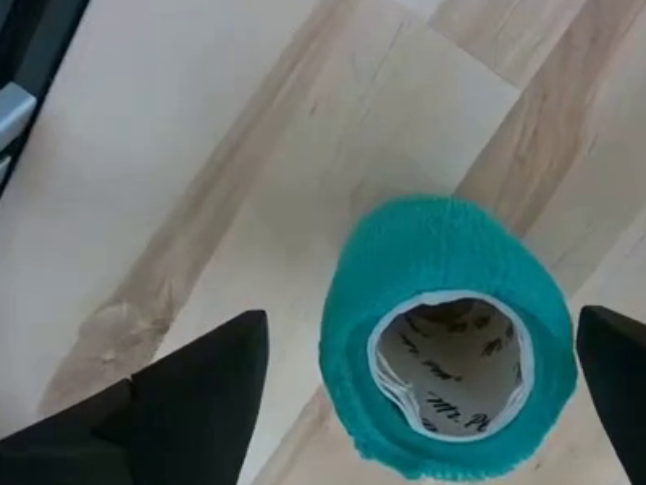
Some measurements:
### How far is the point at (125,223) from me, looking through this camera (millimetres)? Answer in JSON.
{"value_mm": 144}

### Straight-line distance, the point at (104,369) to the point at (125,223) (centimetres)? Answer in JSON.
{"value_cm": 4.4}

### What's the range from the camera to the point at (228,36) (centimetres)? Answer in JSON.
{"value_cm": 12.9}

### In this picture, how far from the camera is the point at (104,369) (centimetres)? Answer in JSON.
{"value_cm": 15.7}

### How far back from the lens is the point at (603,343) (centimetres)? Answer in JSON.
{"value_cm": 9.1}

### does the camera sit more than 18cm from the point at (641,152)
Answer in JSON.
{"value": false}

